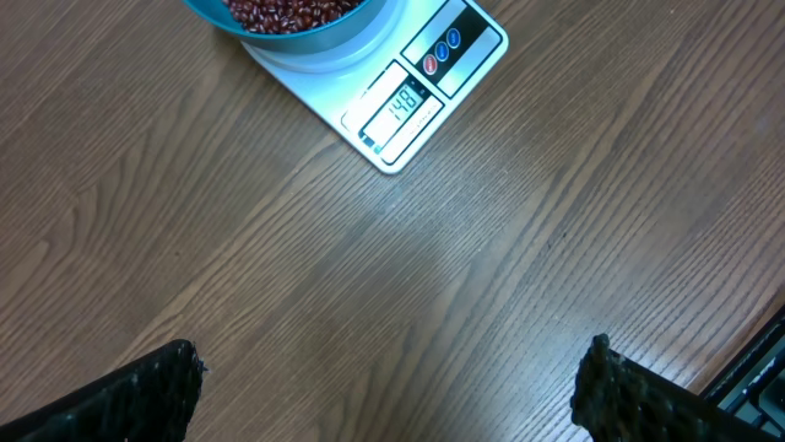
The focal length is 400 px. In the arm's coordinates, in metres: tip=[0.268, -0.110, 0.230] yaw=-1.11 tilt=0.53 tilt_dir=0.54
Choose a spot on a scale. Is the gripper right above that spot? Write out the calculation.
Scale: pixel (385, 85)
Going straight down, the gripper lands at: (406, 282)
Error right in the image ≈ -0.017 m
Error up in the image ≈ 0.159 m
Image right, in the arm's axes = (cos(yaw), sin(yaw)) = (cos(-1.11), sin(-1.11)) = (0.445, -0.896)
Image up, in the arm's axes = (-sin(yaw), cos(yaw)) = (0.896, 0.445)
Move = error right * image right + error up * image up = -0.017 * (0.445, -0.896) + 0.159 * (0.896, 0.445) = (0.135, 0.086) m
New position = tip + move = (0.268, -0.110) + (0.135, 0.086) = (0.403, -0.024) m
Distance to move = sqrt(0.135^2 + 0.086^2) = 0.160 m
Lined up (within 0.02 m)? 0.160 >= 0.02, so no
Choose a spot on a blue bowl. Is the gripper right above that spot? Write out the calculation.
Blue bowl: pixel (323, 42)
Going straight down, the gripper lands at: (406, 282)
Error right in the image ≈ -0.057 m
Error up in the image ≈ 0.170 m
Image right, in the arm's axes = (cos(yaw), sin(yaw)) = (cos(-1.11), sin(-1.11)) = (0.445, -0.896)
Image up, in the arm's axes = (-sin(yaw), cos(yaw)) = (0.896, 0.445)
Move = error right * image right + error up * image up = -0.057 * (0.445, -0.896) + 0.170 * (0.896, 0.445) = (0.127, 0.127) m
New position = tip + move = (0.268, -0.110) + (0.127, 0.127) = (0.395, 0.017) m
Distance to move = sqrt(0.127^2 + 0.127^2) = 0.180 m
Lined up (within 0.02 m)? 0.180 >= 0.02, so no
